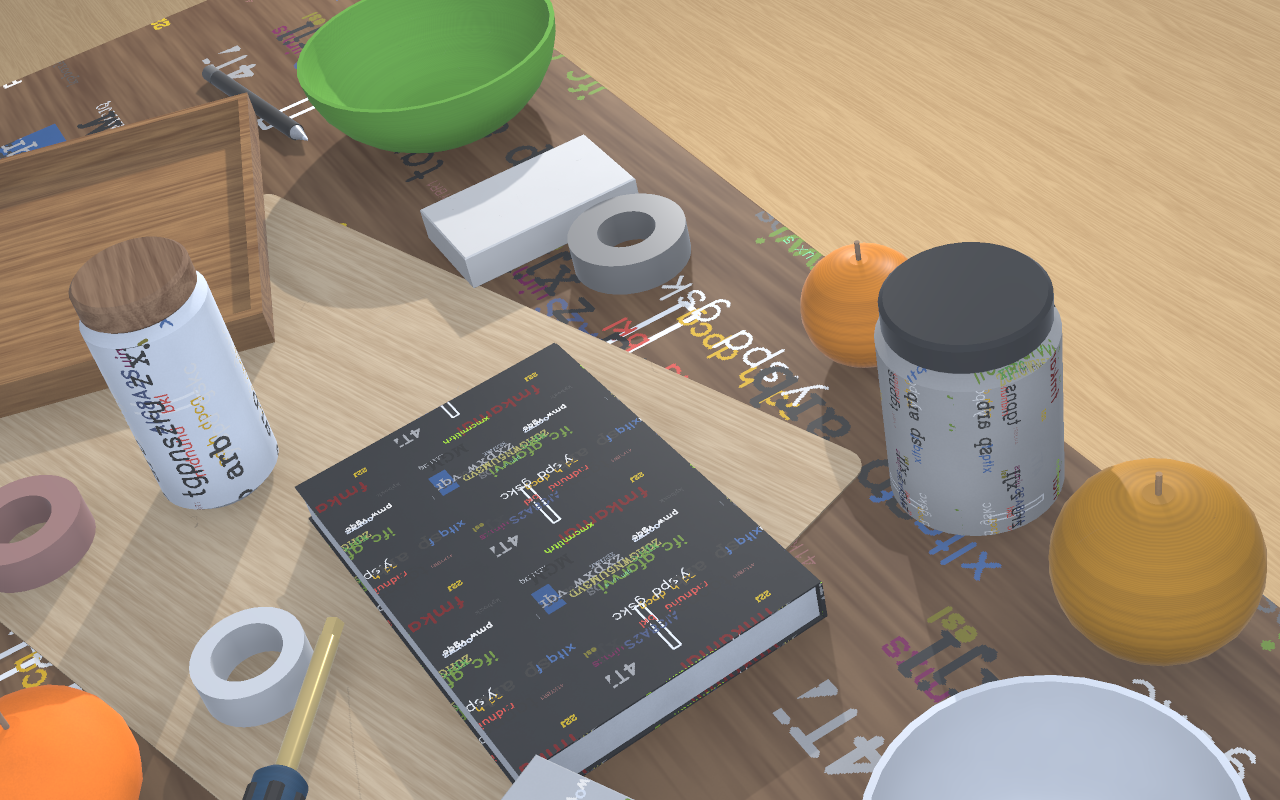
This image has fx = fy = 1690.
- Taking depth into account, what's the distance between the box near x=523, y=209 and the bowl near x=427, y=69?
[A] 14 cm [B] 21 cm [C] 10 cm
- B
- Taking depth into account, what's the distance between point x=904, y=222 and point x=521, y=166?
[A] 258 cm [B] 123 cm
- B
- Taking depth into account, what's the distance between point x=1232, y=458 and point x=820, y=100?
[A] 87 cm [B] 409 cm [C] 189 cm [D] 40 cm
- A
